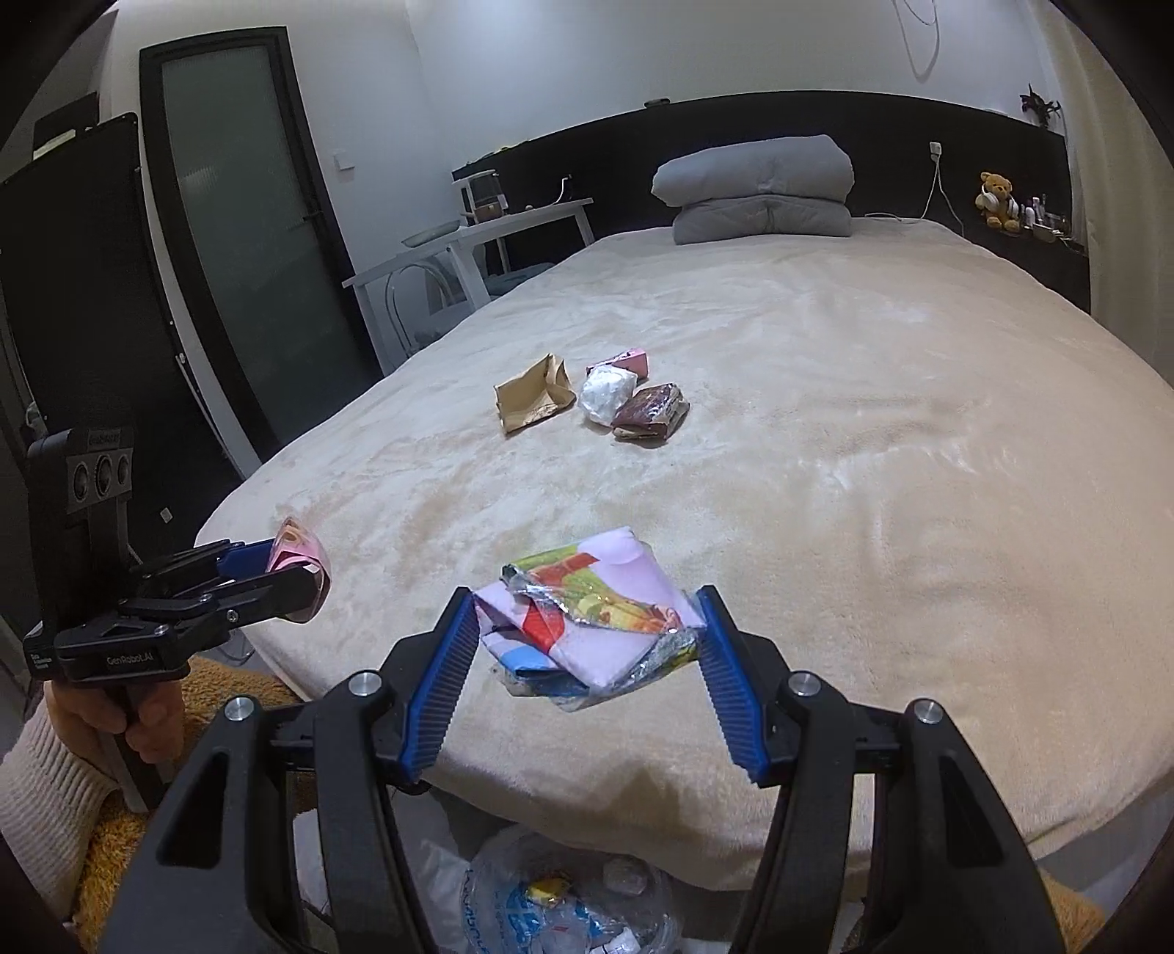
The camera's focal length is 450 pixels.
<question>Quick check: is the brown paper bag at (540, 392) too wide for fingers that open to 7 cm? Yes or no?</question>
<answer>No.</answer>
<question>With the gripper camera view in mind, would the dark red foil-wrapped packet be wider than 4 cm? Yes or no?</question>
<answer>Yes.</answer>
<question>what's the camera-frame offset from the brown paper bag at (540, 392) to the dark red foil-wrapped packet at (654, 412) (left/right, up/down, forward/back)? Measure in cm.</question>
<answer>10 cm to the right / 3 cm down / 8 cm back.</answer>
